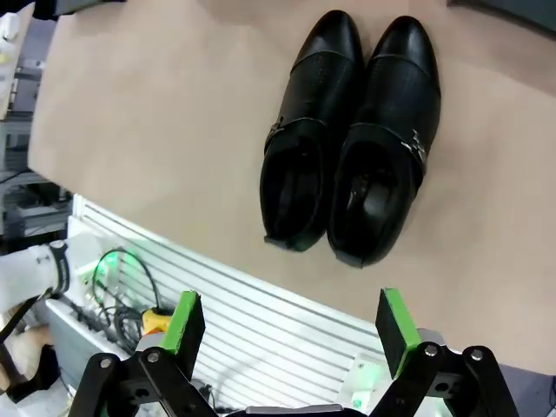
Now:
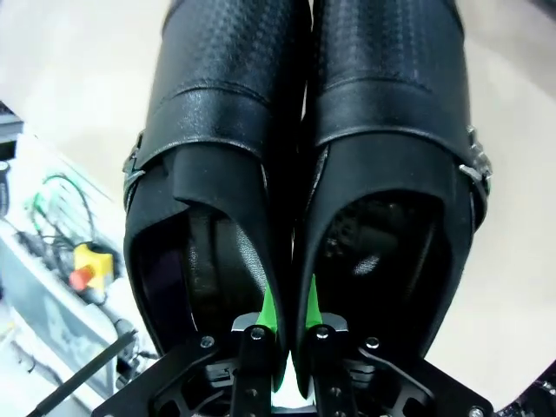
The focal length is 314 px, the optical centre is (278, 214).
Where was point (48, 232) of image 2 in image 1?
[110, 304]
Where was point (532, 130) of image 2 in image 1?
[523, 119]
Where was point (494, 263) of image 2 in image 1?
[525, 234]
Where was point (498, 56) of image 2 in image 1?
[483, 70]
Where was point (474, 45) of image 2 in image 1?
[464, 67]
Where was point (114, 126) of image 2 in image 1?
[183, 189]
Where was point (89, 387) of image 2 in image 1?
out of view
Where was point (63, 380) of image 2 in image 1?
out of view
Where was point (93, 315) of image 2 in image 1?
hidden
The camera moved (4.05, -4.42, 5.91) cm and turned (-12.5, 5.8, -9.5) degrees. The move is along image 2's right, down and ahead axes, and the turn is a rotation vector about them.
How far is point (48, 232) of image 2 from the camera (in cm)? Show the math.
In image 1: (110, 304)
Lens distortion: too large to triangulate
Estimated depth ~ 61.4 cm
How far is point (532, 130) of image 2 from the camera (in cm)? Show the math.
In image 1: (523, 119)
Lens distortion: too large to triangulate
Estimated depth ~ 20.7 cm
